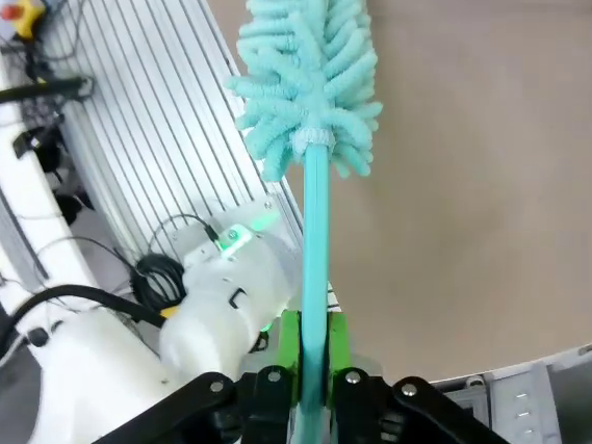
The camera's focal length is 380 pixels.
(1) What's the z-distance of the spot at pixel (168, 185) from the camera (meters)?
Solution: 0.619 m
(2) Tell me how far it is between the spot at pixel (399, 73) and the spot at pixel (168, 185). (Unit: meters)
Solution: 0.430 m
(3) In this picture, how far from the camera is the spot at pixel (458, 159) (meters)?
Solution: 0.351 m
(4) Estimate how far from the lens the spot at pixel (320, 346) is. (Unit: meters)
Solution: 0.130 m
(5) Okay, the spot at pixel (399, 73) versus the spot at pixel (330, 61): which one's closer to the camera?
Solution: the spot at pixel (330, 61)
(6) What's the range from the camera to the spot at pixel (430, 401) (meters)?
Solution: 0.092 m
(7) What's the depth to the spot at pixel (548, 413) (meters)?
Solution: 0.872 m
